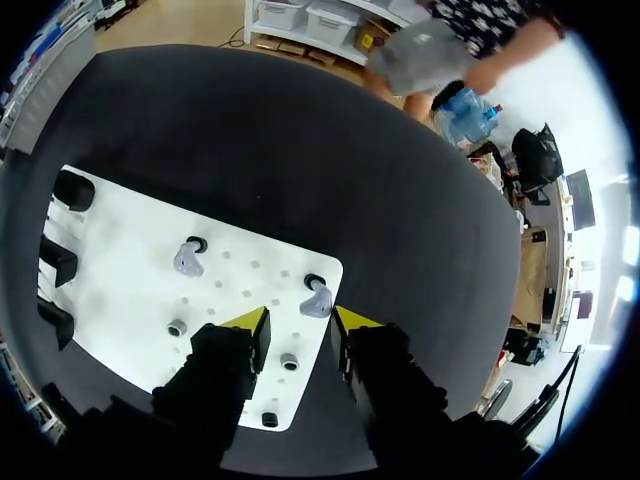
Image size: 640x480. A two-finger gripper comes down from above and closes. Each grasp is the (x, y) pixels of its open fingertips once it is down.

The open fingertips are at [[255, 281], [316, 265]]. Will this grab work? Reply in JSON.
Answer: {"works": false, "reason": "slips"}

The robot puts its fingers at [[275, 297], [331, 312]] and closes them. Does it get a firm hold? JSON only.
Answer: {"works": true}

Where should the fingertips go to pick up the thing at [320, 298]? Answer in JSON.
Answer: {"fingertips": [[286, 278], [333, 305]]}

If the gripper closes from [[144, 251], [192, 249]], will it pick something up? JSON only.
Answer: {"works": false, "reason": "finger_hits_object"}

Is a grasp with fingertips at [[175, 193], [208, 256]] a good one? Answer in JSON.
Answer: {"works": false, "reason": "finger_hits_object"}

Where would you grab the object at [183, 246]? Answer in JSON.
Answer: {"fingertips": [[171, 263], [223, 248]]}

